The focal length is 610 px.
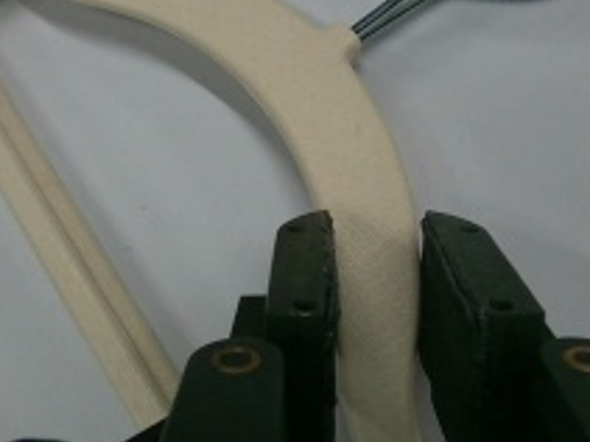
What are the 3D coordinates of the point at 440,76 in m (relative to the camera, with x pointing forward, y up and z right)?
(0.132, 0.032, 0.032)

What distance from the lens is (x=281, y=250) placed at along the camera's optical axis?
8.5 cm

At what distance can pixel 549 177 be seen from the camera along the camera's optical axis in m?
0.120

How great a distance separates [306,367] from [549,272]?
0.207ft

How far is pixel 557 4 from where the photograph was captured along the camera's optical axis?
0.135 metres

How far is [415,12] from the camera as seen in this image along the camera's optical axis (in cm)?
14.0

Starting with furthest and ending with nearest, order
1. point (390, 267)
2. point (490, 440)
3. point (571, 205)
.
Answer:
point (571, 205) > point (390, 267) > point (490, 440)

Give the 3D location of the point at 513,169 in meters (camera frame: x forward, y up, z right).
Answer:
(0.122, 0.011, 0.045)

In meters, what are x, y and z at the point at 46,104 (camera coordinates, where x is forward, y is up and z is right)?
(0.144, 0.027, -0.057)

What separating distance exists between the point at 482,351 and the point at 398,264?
0.028 meters

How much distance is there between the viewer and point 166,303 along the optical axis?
0.112 meters

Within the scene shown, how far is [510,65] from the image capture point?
131 mm

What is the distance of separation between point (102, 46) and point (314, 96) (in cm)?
6.1

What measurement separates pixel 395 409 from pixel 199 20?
0.083m

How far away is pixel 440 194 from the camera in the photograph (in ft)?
0.400

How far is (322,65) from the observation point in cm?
11.2

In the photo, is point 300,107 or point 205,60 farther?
point 205,60

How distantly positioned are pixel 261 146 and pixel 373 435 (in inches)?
2.25

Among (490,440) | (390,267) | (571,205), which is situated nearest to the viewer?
(490,440)

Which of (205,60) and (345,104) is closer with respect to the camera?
(345,104)

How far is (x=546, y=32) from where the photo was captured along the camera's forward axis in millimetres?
133

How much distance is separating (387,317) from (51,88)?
0.326 feet

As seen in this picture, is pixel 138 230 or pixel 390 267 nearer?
pixel 390 267
